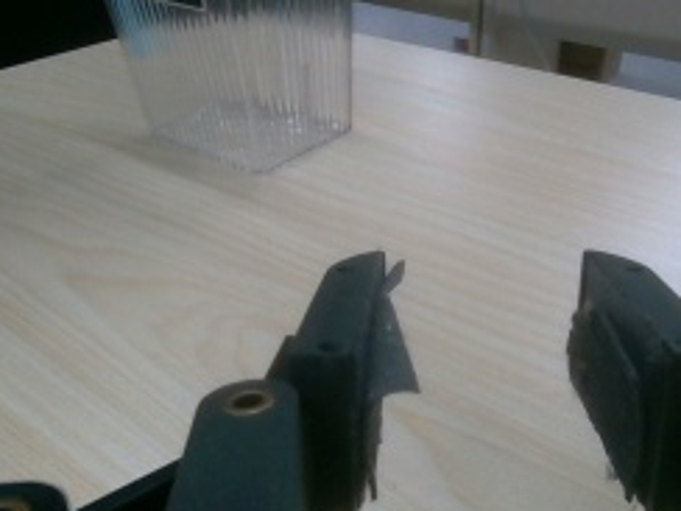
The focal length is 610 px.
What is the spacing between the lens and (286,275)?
26.5 centimetres

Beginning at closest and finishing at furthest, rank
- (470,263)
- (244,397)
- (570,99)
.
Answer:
(244,397)
(470,263)
(570,99)

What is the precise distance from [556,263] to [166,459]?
0.171 meters

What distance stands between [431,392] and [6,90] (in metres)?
0.401

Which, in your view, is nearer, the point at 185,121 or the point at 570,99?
the point at 185,121

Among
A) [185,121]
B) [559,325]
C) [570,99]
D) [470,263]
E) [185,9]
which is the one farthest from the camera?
[570,99]

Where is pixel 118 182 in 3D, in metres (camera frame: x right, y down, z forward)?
(-0.115, -0.038, 0.341)

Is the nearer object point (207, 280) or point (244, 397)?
point (244, 397)

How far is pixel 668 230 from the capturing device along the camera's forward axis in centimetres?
27.2

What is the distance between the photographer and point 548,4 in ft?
4.934

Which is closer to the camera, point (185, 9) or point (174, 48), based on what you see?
point (185, 9)

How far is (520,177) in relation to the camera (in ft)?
1.056

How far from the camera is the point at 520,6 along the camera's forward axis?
61.36 inches

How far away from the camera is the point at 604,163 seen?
1.084 ft

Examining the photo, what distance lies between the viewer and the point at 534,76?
44.3 centimetres

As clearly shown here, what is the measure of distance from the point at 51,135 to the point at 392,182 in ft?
0.710

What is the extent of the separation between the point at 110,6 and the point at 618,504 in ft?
1.113

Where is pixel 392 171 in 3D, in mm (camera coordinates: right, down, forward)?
(29, -46, 336)

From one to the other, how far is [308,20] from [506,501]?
25.1 centimetres

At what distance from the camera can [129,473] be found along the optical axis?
0.627ft

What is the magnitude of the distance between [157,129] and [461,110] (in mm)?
190

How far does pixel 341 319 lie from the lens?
0.083 m

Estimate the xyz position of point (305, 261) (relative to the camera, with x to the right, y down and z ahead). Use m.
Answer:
(-0.014, 0.003, 0.273)
